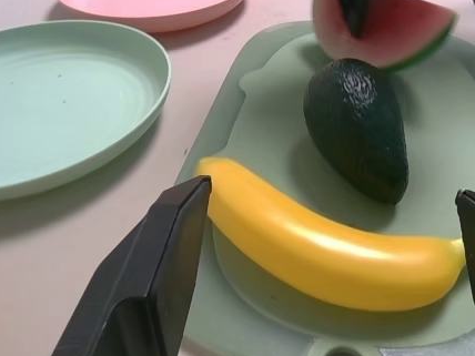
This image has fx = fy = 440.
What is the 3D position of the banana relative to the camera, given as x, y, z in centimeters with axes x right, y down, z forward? (2.2, 4.0, 19.6)
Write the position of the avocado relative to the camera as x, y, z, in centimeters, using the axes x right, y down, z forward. (3.0, -3.9, 24.3)
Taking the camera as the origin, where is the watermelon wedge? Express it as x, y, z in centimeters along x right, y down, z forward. (7.7, -10.4, 30.2)
